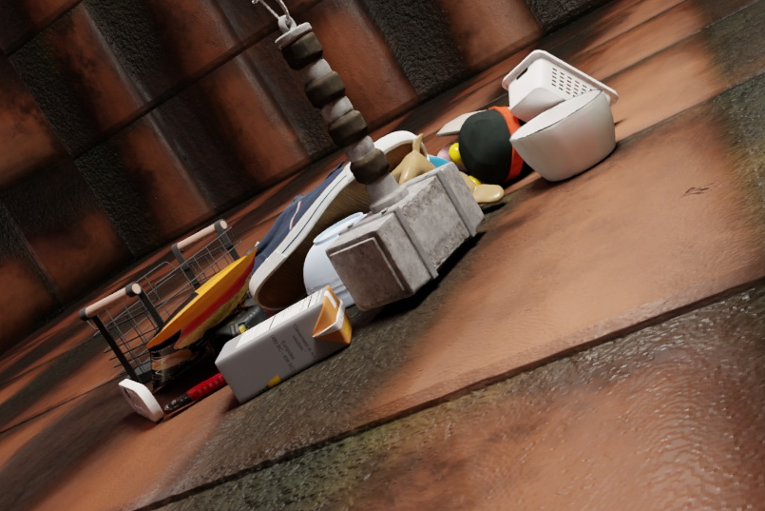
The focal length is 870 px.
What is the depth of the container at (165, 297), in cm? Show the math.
Edges: (105, 351), (247, 250)
Physical size ≈ 25.0 cm
Size in the image = √((247 - 105)² + (351 - 250)²) = 174 px
Distance = focal length × physical size / size in the image = 870 × 25.0 / 174 = 125.0 cm
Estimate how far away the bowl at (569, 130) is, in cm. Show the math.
Edges: (514, 148), (610, 101)
Physical size ≈ 12.0 cm
Size in the image = √((610 - 514)² + (148 - 101)²) = 107 px
Distance = focal length × physical size / size in the image = 870 × 12.0 / 107 = 97.6 cm
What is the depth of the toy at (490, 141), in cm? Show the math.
Edges: (494, 106), (494, 184)
Physical size ≈ 9.9 cm
Size in the image = 184 - 106 = 78 px
Distance = focal length × physical size / size in the image = 870 × 9.9 / 78 = 110.4 cm
